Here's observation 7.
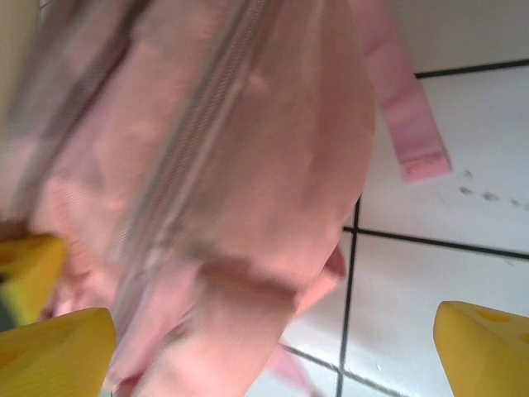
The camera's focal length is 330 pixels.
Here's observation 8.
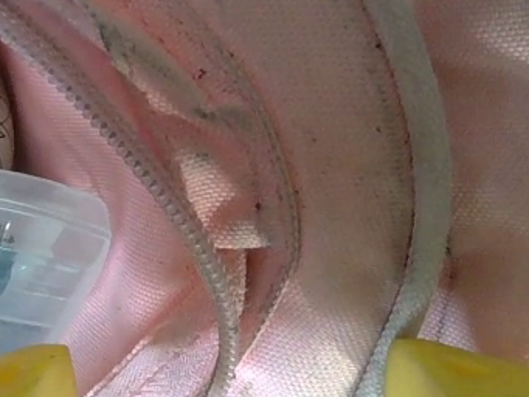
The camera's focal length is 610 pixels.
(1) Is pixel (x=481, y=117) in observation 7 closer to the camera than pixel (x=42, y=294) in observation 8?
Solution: No
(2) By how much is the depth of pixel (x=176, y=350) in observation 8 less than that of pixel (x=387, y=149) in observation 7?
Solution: 9.8 cm
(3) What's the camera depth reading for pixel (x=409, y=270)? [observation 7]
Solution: 20.2 cm
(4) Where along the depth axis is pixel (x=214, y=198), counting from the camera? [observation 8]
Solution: 10.0 cm
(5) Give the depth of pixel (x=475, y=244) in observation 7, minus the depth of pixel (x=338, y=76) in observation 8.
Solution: 8.3 cm
